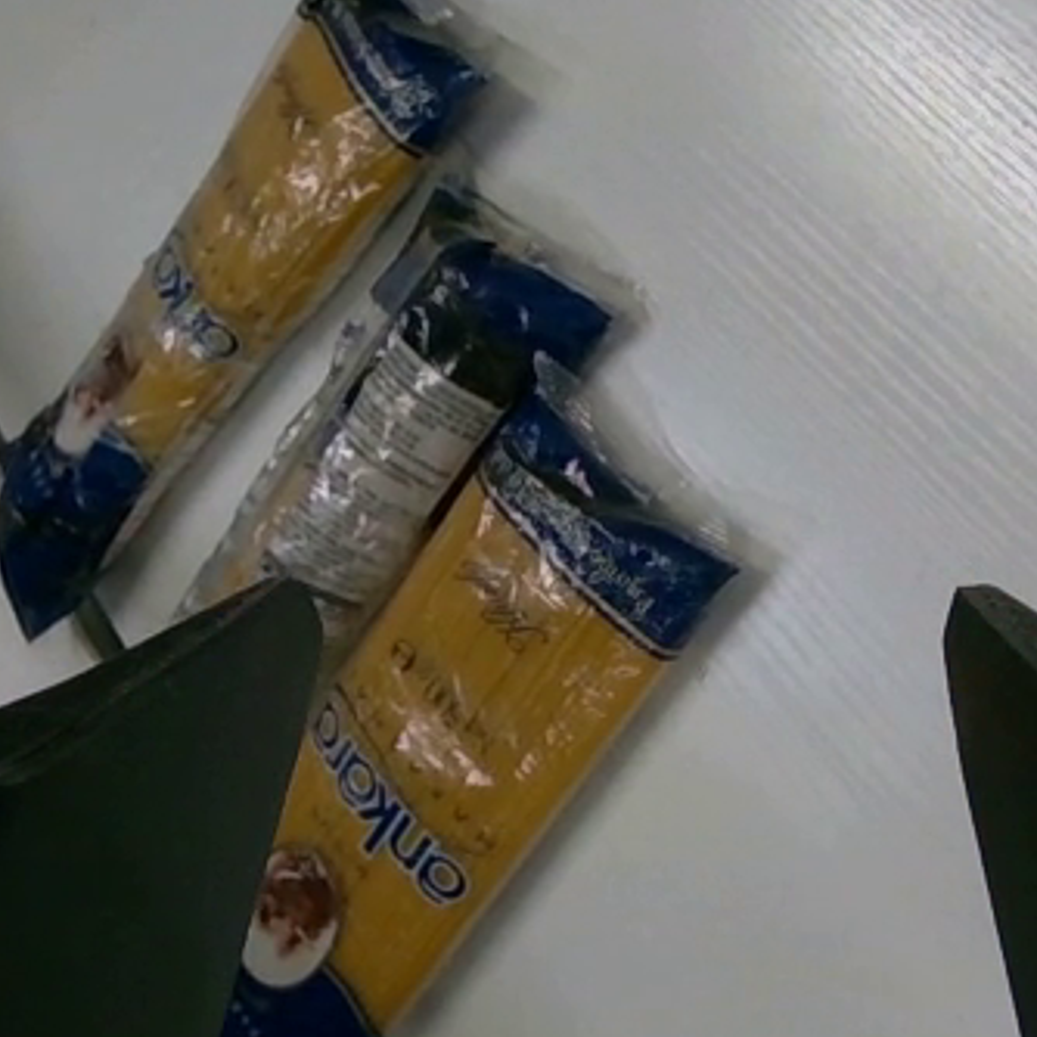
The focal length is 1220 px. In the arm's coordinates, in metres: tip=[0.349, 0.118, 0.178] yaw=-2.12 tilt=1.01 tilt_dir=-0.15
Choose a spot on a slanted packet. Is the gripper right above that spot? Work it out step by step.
Slanted packet: at (367, 88)
Spot straight below the gripper: (1018, 546)
Gap right in the picture ≈ -0.186 m
Gap up in the picture ≈ 0.132 m
Picture right, in the arm's axes = (cos(yaw), sin(yaw)) = (cos(-2.12), sin(-2.12)) = (-0.522, -0.853)
Picture up, in the arm's axes = (-sin(yaw), cos(yaw)) = (0.853, -0.522)
Move = gap right × picture right + gap up × picture up = -0.186 × (-0.522, -0.853) + 0.132 × (0.853, -0.522) = (0.210, 0.090) m
New position = tip + move = (0.349, 0.118) + (0.210, 0.090) = (0.559, 0.208) m
Distance to move = √(0.210² + 0.090²) = 0.228 m
Lined up (within 0.02 m)? 0.228 ≥ 0.02, so no
